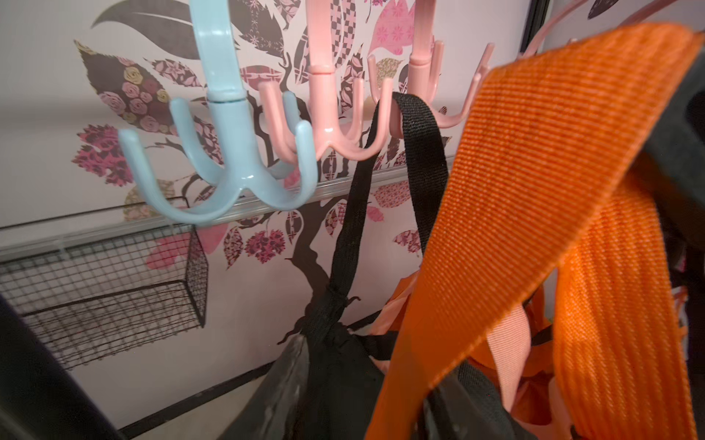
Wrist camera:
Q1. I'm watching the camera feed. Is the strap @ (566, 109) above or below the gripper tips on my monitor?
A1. above

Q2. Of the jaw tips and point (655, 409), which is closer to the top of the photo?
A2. the jaw tips

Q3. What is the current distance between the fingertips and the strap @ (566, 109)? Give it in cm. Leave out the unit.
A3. 9.4

